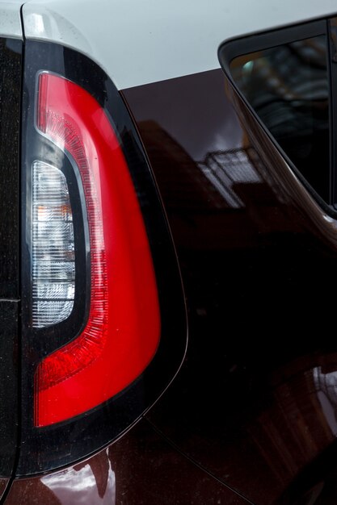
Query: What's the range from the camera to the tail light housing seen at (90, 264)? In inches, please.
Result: Roughly 44.5 in.
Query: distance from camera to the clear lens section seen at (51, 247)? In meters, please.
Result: The camera is 1.126 m from the clear lens section seen at (51, 247).
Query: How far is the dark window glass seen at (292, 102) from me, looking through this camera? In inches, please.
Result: About 50.1 in.
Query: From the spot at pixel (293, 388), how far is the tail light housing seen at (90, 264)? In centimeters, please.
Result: 33.7 cm or so.
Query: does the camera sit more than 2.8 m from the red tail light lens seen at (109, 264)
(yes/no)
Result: no
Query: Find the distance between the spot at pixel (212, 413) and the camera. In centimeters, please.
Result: About 117.1 cm.
